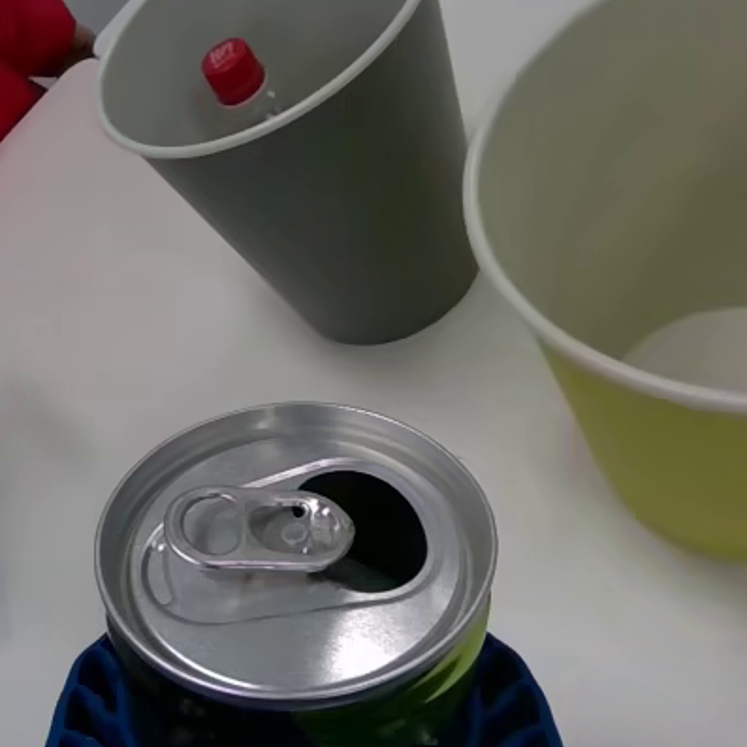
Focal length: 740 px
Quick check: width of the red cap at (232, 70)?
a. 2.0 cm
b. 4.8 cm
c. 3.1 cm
c
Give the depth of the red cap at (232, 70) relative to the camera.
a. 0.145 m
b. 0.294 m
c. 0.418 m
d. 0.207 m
c
